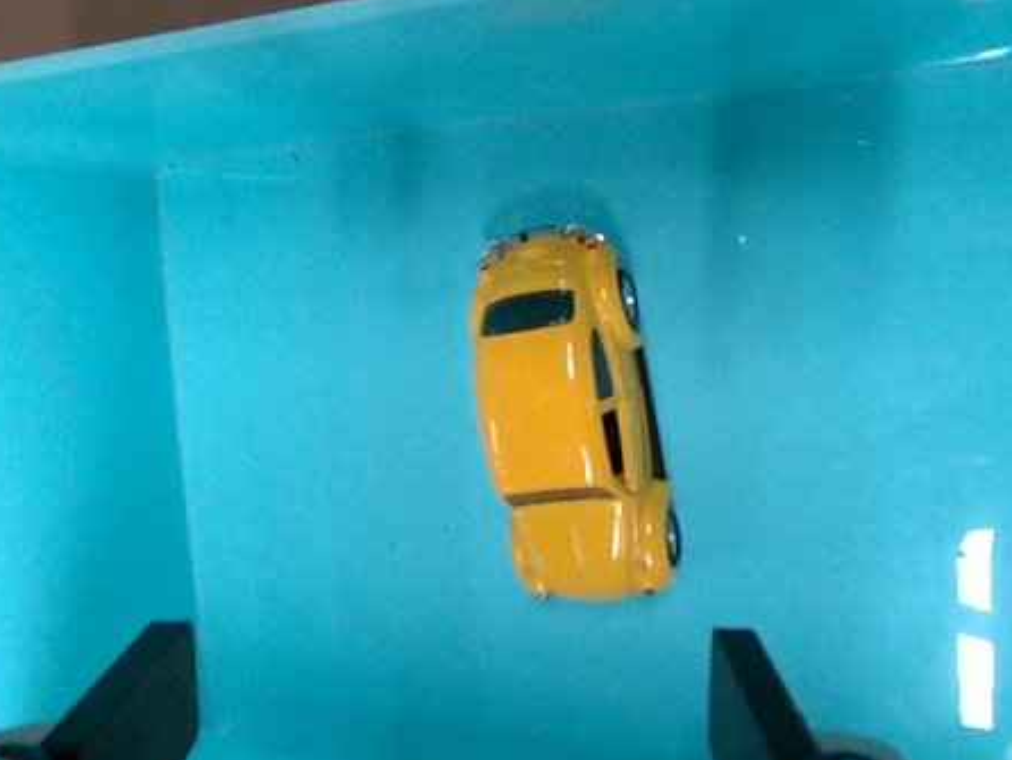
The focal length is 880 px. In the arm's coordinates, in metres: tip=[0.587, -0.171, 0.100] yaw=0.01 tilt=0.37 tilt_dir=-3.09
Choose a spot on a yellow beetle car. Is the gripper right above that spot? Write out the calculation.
Yellow beetle car: at (566, 404)
Where the gripper would land: (581, 514)
Offset right in the picture ~ -0.003 m
Offset up in the picture ~ 0.030 m
Picture right, in the arm's axes = (cos(yaw), sin(yaw)) = (cos(0.01), sin(0.01)) = (1.000, 0.010)
Picture up, in the arm's axes = (-sin(yaw), cos(yaw)) = (-0.010, 1.000)
Move = offset right * picture right + offset up * picture up = -0.003 * (1.000, 0.010) + 0.030 * (-0.010, 1.000) = (-0.003, 0.030) m
New position = tip + move = (0.587, -0.171) + (-0.003, 0.030) = (0.584, -0.141) m
Distance to move = sqrt((-0.003)**2 + 0.030**2) = 0.030 m
Lined up (within 0.02 m)? 0.030 >= 0.02, so no
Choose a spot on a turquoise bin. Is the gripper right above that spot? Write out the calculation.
Turquoise bin: at (904, 153)
Where the gripper would land: (581, 514)
Offset right in the picture ~ 0.077 m
Offset up in the picture ~ 0.094 m
Picture right, in the arm's axes = (cos(yaw), sin(yaw)) = (cos(0.01), sin(0.01)) = (1.000, 0.010)
Picture up, in the arm's axes = (-sin(yaw), cos(yaw)) = (-0.010, 1.000)
Move = offset right * picture right + offset up * picture up = 0.077 * (1.000, 0.010) + 0.094 * (-0.010, 1.000) = (0.076, 0.095) m
New position = tip + move = (0.587, -0.171) + (0.076, 0.095) = (0.663, -0.076) m
Distance to move = sqrt(0.076**2 + 0.095**2) = 0.122 m
Lined up (within 0.02 m)? 0.122 >= 0.02, so no
